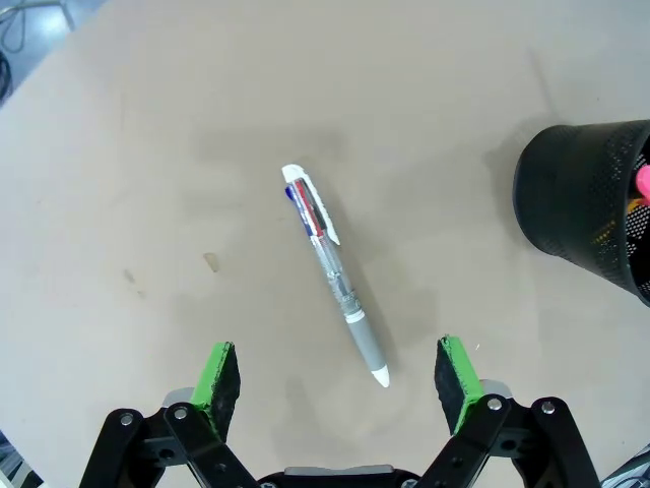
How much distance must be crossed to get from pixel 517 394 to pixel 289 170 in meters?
0.212

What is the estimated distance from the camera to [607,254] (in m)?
0.113

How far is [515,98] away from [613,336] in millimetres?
188

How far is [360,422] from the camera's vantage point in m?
0.226

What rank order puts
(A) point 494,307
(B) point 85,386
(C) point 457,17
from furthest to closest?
(B) point 85,386 → (A) point 494,307 → (C) point 457,17

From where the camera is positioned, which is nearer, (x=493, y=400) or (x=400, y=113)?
(x=493, y=400)

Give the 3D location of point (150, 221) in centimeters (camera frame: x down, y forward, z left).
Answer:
(-1.7, 20.1, 10.3)

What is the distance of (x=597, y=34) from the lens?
165 millimetres

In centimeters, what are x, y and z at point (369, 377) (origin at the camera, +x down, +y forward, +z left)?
(8.0, 21.8, -2.8)

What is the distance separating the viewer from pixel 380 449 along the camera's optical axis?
0.760ft

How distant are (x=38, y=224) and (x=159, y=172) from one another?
11.1 cm

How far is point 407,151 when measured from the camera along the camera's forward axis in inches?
7.45

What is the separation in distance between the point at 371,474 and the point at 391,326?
0.458ft

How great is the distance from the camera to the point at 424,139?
18.7cm

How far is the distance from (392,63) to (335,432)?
231 mm

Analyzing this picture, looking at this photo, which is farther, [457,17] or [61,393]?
[61,393]

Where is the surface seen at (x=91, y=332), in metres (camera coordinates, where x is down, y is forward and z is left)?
(0.059, 0.220, 0.164)

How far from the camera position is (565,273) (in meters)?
0.201

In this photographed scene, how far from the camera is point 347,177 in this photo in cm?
19.3

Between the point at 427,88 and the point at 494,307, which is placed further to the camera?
the point at 494,307

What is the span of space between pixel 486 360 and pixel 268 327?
0.140 meters

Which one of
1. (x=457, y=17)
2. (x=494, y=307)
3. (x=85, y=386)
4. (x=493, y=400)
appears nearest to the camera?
(x=493, y=400)

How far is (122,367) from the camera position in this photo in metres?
0.225
